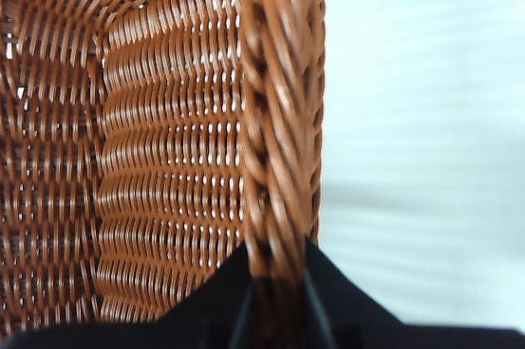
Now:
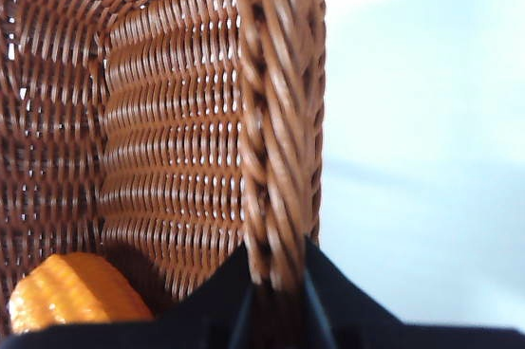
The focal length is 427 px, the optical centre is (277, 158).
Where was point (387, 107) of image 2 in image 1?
hidden
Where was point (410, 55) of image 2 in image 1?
hidden
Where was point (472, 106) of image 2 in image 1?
[346, 100]
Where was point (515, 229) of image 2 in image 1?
[393, 199]
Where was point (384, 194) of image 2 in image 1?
hidden
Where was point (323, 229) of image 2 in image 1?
hidden
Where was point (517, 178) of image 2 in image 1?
[388, 154]
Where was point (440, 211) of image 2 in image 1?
[336, 196]
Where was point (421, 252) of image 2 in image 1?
[327, 235]
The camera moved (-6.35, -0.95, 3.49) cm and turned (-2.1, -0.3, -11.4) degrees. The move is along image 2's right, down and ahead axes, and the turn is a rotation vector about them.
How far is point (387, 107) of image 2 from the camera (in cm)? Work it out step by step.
In image 1: hidden, so can't triangulate
Depth ≈ 30.4 cm
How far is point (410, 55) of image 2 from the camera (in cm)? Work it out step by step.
In image 1: hidden, so can't triangulate
Depth ≈ 30.3 cm
